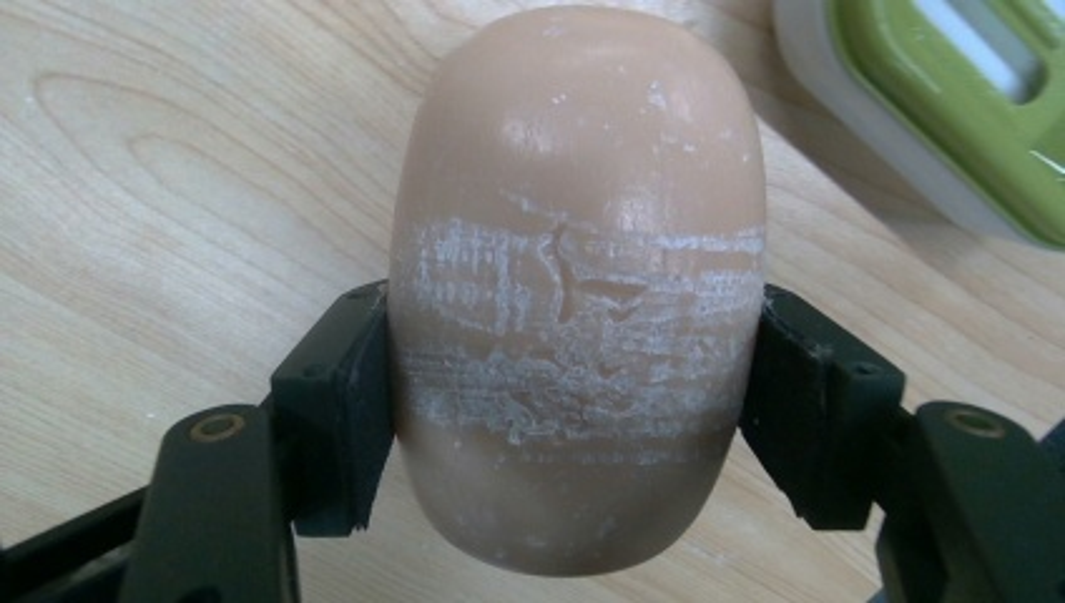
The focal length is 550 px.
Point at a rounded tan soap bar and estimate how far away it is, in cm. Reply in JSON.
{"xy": [573, 287], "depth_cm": 7.0}
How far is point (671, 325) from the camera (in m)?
0.072
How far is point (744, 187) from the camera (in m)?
0.074
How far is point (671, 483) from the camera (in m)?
0.079
